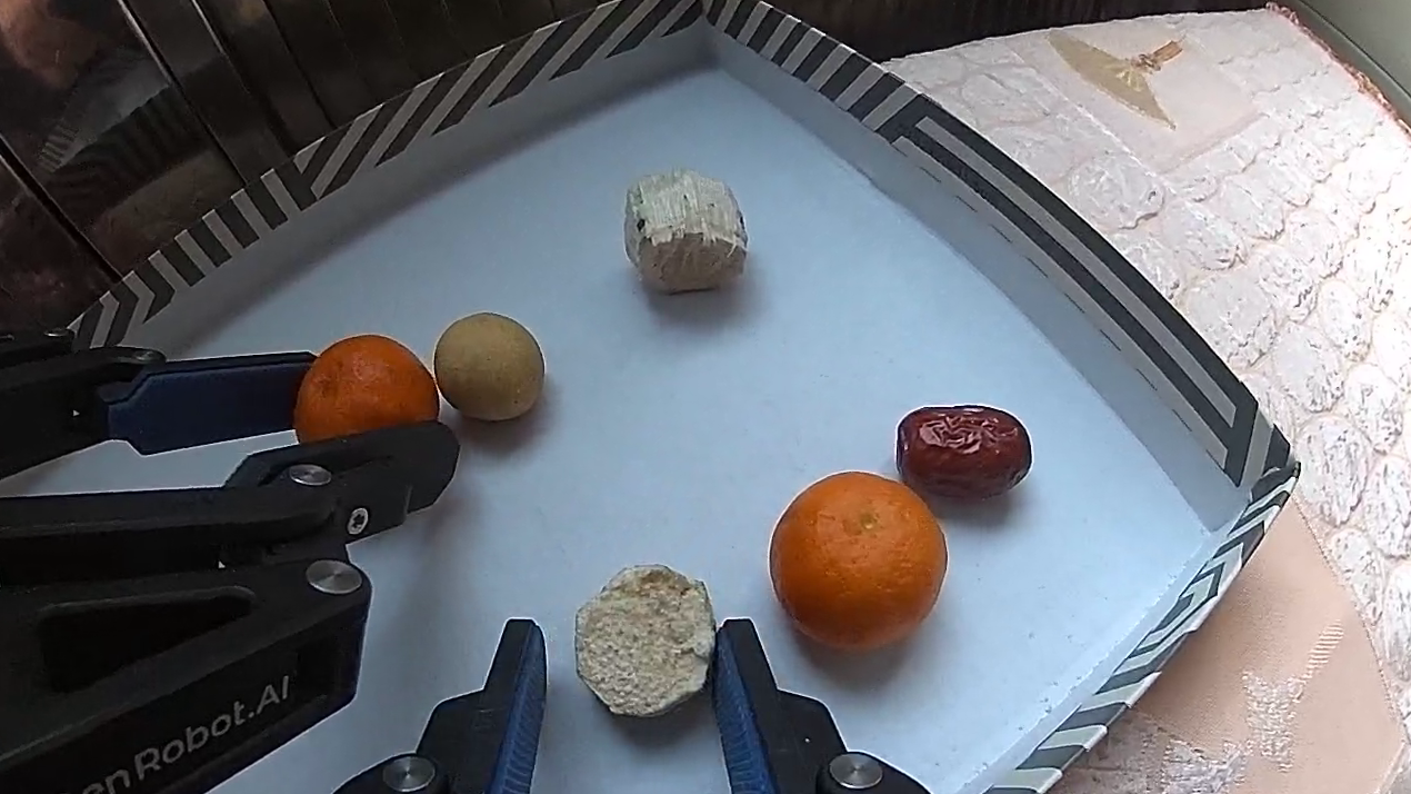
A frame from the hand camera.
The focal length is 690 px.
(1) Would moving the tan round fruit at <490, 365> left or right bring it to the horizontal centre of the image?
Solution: Right
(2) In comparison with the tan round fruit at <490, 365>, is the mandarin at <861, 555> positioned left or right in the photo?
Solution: Right
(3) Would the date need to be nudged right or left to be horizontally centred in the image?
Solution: Left
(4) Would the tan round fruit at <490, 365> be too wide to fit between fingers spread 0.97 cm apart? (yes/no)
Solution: Yes
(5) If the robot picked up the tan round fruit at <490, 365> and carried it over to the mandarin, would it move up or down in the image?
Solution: Down
